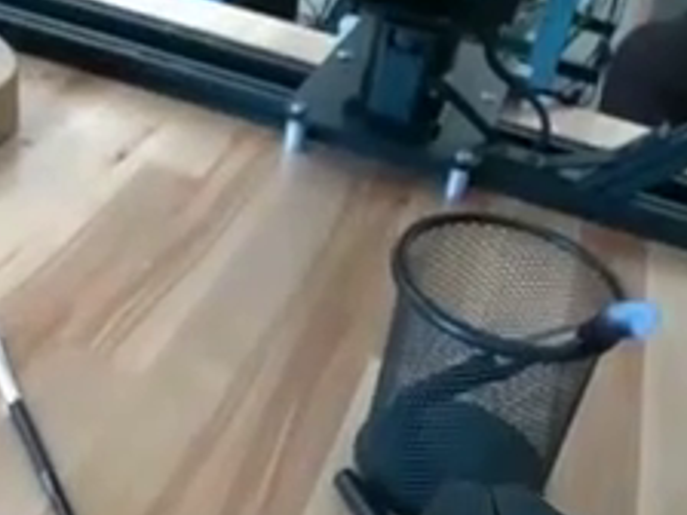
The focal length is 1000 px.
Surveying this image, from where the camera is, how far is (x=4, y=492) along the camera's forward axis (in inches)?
14.40

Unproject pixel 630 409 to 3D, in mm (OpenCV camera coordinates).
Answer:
(140, 74, 472)

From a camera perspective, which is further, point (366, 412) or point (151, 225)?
point (151, 225)

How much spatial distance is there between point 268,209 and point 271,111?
0.357ft

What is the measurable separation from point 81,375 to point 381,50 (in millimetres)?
297

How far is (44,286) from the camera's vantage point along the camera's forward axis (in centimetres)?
47.6

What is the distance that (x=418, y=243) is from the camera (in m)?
0.376

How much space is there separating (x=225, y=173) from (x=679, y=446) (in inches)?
11.81

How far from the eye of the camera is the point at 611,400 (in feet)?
1.563

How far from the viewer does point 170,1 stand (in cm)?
79.8

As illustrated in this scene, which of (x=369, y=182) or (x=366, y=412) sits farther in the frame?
(x=369, y=182)

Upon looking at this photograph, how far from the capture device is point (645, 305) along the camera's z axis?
32.7cm

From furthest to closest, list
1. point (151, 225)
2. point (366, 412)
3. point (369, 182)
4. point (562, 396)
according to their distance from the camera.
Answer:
1. point (369, 182)
2. point (151, 225)
3. point (366, 412)
4. point (562, 396)

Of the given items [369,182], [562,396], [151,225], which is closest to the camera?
[562,396]

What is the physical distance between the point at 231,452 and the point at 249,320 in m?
0.092

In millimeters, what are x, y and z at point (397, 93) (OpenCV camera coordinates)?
(34, -100, 628)

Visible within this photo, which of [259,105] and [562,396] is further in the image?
[259,105]

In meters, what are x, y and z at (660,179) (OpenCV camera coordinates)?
(0.195, -0.048, 0.606)

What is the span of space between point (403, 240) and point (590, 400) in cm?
16.2

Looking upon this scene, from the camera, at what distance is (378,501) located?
38.4cm

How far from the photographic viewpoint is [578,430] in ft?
1.481

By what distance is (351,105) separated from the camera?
2.113 feet

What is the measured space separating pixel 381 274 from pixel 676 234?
209mm
